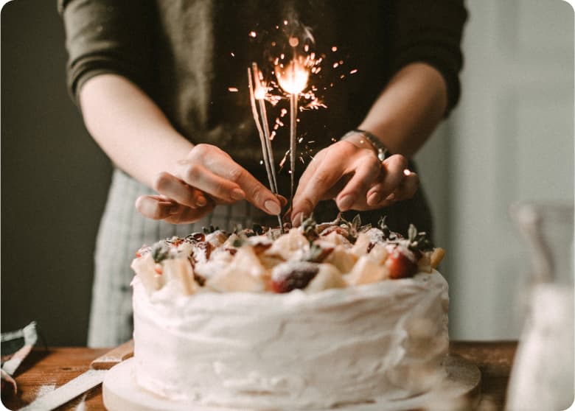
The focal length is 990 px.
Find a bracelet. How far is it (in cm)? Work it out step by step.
Pixel: (368, 142)
Edge pixels: (347, 132), (388, 153)
Size in pixels = sqrt((388 - 347)**2 + (153 - 132)**2) = 46 px
Actual size ~ 3.8 cm
Depth = focal length * actual size / size in pixels = 990 * 3.8 / 46 = 81.8 cm
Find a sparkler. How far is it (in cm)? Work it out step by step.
Pixel: (262, 130)
Edge pixels: (252, 64), (281, 232)
Size in pixels = sqrt((281 - 252)**2 + (232 - 64)**2) = 170 px
Actual size ~ 14.4 cm
Depth = focal length * actual size / size in pixels = 990 * 14.4 / 170 = 83.9 cm
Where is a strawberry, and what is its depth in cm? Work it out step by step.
Pixel: (293, 275)
Edge pixels: (270, 284), (318, 267)
Size in pixels = sqrt((318 - 270)**2 + (284 - 267)**2) = 51 px
Actual size ~ 3.1 cm
Depth = focal length * actual size / size in pixels = 990 * 3.1 / 51 = 60.2 cm
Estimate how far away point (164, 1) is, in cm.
89.2
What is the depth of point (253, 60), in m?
0.854
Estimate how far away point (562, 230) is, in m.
0.527
